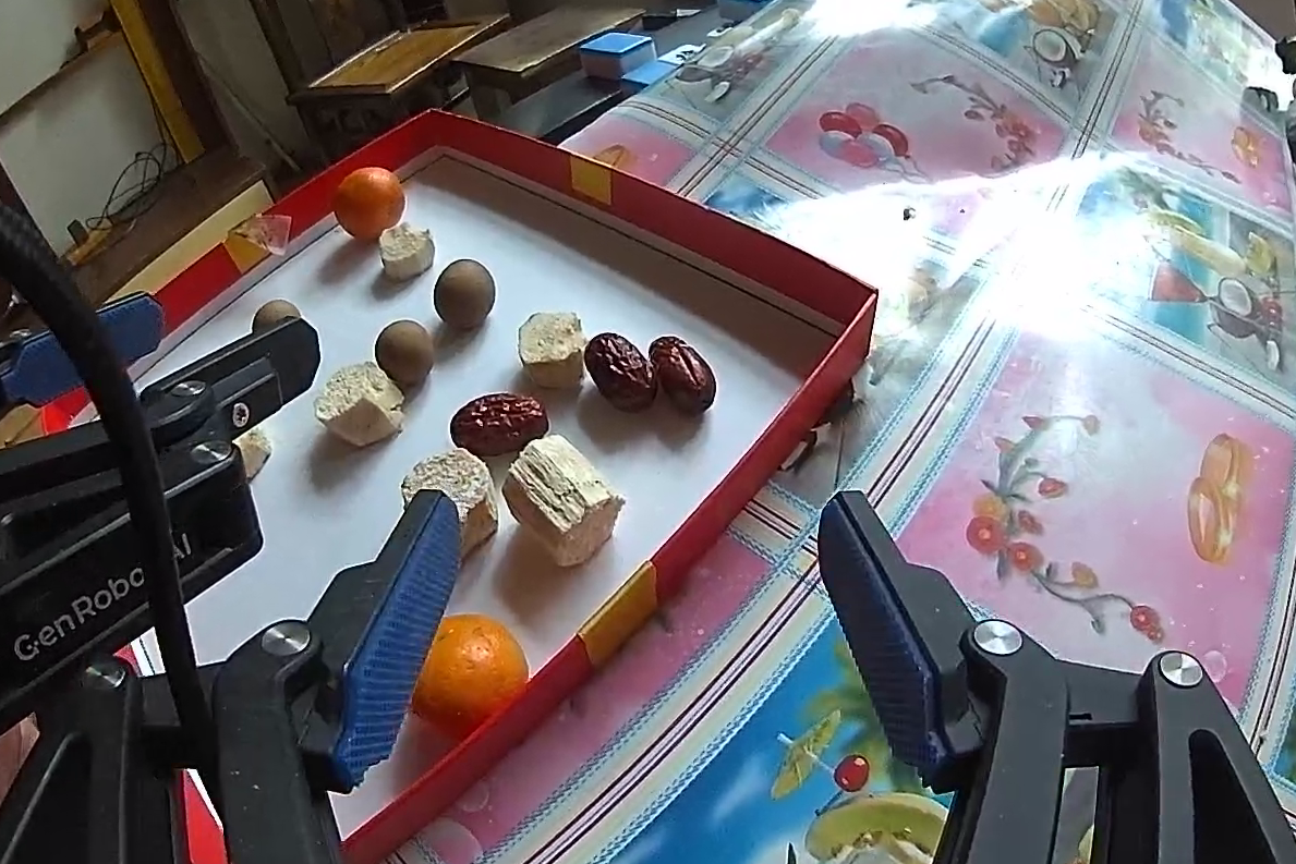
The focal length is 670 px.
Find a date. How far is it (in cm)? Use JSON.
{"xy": [500, 423], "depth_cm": 20.4}
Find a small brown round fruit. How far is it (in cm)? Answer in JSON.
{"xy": [463, 294], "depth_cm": 24.3}
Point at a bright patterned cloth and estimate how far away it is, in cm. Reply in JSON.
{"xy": [1154, 408], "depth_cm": 18.4}
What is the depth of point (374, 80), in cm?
133.9
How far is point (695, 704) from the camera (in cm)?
15.4
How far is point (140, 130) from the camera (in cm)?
152.2
